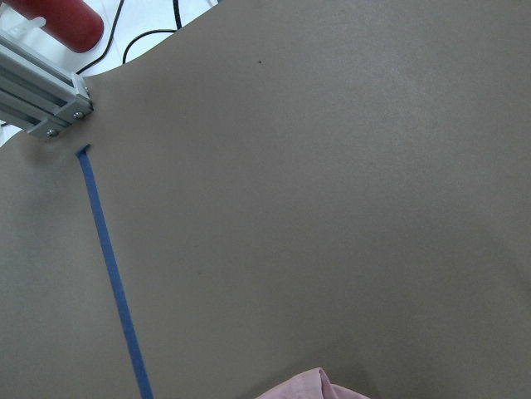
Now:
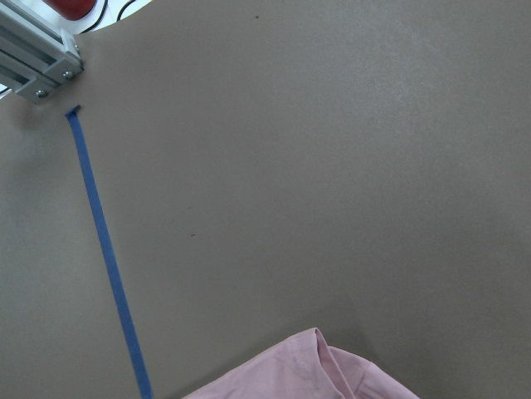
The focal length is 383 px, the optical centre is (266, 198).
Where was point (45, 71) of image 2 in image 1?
[56, 112]
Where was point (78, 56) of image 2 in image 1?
[88, 97]
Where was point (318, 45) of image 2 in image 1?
[318, 90]
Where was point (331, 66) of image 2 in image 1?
[331, 111]
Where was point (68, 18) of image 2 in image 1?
[74, 50]
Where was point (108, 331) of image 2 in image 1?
[117, 367]
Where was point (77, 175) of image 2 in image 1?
[87, 212]
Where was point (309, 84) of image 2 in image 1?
[310, 128]
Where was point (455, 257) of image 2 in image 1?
[452, 299]
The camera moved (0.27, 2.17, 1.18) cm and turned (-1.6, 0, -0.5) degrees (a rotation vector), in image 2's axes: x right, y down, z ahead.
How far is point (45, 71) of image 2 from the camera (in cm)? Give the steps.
Match in image 1: (56, 112)
Lens distortion: small
Corrected for the turn = (56, 112) rotated by (1.6, 0, 0.5) degrees = (55, 99)
Disparity in y = 99 - 71 = 28 px
Pixels from centre = 99 - 198 = -99 px
Depth = (focal length * move down - pixels from centre * move ahead) / disparity = (383 * 2.17 - (-99) * 1.18) / 28 = (831.11 - (-116.82)) / 28 = 947.93 / 28 = 33.9 cm
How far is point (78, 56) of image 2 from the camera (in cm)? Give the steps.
Match in image 1: (88, 97)
Lens distortion: small
Corrected for the turn = (88, 97) rotated by (1.6, 0, 0.5) degrees = (88, 84)
Disparity in y = 84 - 56 = 28 px
Pixels from centre = 84 - 198 = -114 px
Depth = (focal length * move down - pixels from centre * move ahead) / disparity = (383 * 2.17 - (-114) * 1.18) / 28 = (831.11 - (-134.52)) / 28 = 965.63 / 28 = 34.5 cm
